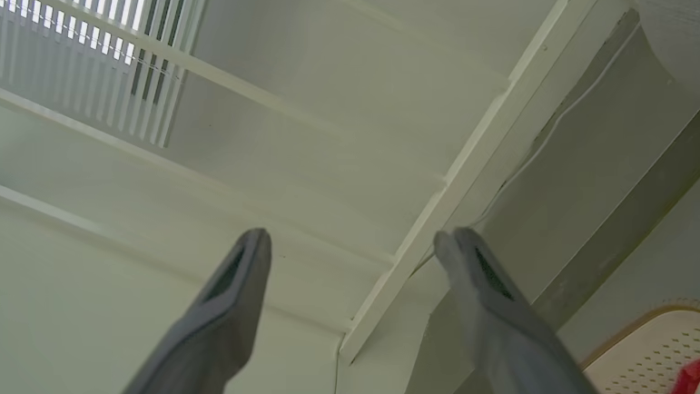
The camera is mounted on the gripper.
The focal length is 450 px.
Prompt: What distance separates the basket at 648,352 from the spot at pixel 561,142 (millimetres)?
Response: 474 mm

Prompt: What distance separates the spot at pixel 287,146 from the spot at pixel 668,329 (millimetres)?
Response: 799 mm

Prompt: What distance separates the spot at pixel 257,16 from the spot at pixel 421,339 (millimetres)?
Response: 825 mm

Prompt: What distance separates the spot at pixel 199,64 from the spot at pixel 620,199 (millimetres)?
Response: 683 mm

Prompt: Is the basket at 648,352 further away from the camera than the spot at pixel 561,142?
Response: no

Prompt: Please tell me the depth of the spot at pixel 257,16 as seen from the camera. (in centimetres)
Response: 93.9 cm

